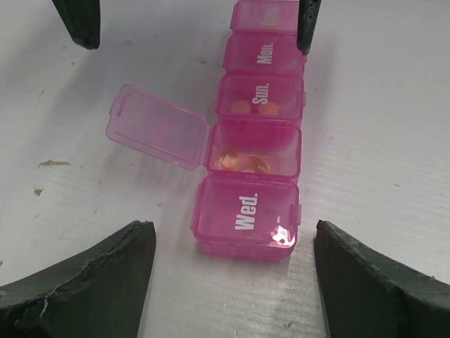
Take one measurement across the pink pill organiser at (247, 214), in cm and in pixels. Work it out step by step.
Real size ≈ 7.9 cm
Opposite edges: (108, 125), (300, 131)
Apparent size = √((300 − 108)² + (131 − 125)²) = 192 px
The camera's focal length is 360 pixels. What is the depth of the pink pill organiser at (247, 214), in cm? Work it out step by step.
Depth = focal length × real size ÷ apparent size = 360 × 7.9 ÷ 192 = 14.8 cm
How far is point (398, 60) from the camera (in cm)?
20.1
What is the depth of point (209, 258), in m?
0.15
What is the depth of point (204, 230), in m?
0.13
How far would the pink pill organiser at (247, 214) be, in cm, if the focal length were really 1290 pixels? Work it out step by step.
Depth = focal length × real size ÷ apparent size = 1290 × 7.9 ÷ 192 = 53.1 cm
